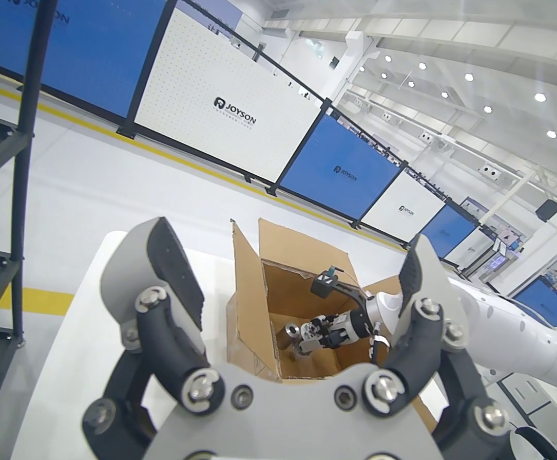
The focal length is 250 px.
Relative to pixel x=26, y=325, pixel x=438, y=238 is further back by 3.48 metres.
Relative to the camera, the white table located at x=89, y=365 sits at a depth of 0.37 metres.
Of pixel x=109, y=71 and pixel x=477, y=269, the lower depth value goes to pixel x=109, y=71.
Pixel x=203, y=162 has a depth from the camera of 2.49 metres.
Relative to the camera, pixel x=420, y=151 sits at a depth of 6.24 metres.
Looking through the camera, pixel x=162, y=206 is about 1.70 metres away.
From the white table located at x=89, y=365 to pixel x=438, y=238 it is 5.12 metres.
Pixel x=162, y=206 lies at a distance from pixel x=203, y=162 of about 0.95 metres.
